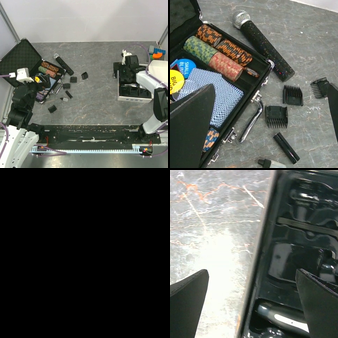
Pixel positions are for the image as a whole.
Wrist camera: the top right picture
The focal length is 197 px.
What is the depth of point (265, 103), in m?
0.447
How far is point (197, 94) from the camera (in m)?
0.117
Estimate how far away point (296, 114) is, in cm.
45.5
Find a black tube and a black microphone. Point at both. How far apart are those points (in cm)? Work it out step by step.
Black tube: at (286, 147), depth: about 39.4 cm
Black microphone: at (264, 50), depth: about 49.4 cm
Gap across the image: about 20.9 cm
Depth gap = 49.4 - 39.4 = 10.0 cm
Straight-line distance = sqrt(gap across the image^2 + depth gap^2) = sqrt(20.9^2 + 10.0^2) = 23.2 cm
